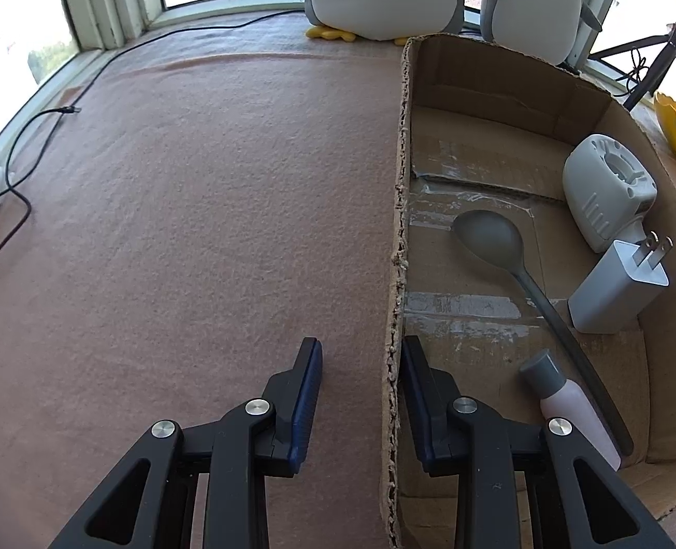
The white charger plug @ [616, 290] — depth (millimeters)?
99mm
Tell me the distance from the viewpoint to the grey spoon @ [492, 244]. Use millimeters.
148mm
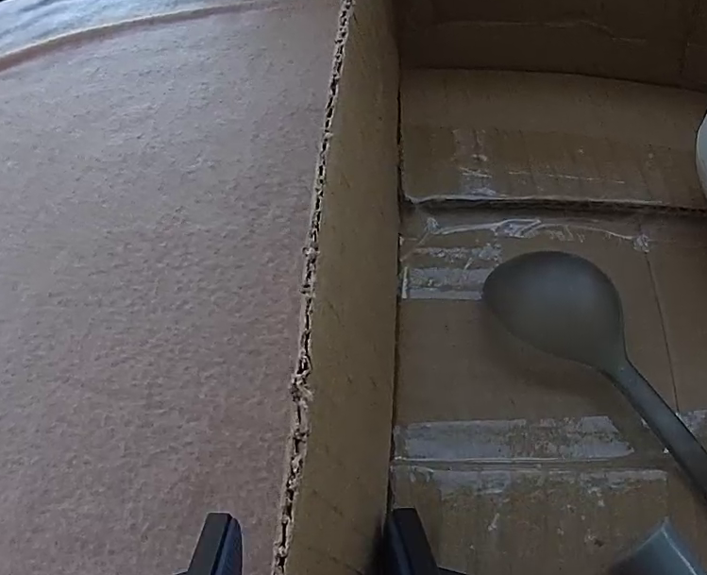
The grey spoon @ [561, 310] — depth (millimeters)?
150mm
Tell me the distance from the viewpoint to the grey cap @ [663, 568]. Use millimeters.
96mm
